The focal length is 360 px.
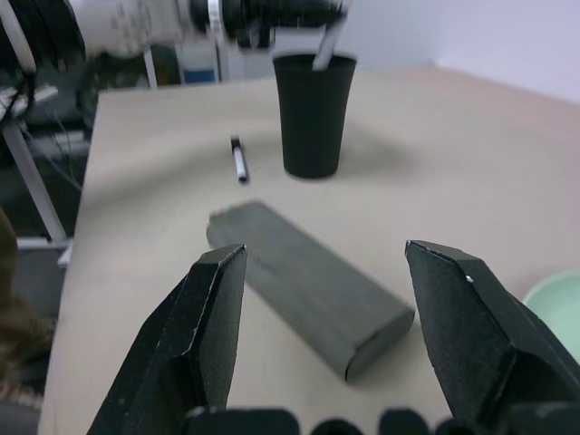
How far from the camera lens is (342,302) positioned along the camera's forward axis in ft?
0.63

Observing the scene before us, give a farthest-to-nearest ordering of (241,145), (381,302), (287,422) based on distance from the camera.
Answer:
1. (241,145)
2. (381,302)
3. (287,422)

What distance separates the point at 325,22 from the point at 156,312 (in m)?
0.30

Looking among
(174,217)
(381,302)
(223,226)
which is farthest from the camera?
(174,217)

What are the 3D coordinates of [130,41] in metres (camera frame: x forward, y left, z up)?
(0.297, 0.128, 0.149)

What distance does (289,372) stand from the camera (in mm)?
193

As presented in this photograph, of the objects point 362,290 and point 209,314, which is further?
point 362,290

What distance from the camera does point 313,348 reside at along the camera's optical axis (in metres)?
0.20

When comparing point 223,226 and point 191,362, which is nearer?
point 191,362

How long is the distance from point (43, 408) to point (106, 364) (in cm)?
3.2

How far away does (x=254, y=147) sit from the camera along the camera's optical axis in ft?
1.43

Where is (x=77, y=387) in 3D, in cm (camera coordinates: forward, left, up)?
(18.5, 10.7, -8.8)

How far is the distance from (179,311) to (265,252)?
162 millimetres

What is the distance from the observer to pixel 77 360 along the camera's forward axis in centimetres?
19.7

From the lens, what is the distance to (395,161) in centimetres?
40.4

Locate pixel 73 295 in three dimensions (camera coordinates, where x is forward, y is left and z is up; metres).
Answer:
(0.237, 0.140, -0.051)

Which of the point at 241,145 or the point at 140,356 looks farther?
the point at 241,145

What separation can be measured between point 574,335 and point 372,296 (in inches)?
4.72

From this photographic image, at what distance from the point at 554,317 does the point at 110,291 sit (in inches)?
10.88

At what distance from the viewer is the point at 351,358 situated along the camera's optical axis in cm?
17.0

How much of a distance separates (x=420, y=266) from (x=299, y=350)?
0.13m

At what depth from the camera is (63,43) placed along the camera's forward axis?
271 millimetres

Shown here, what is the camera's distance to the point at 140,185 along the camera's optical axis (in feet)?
1.18
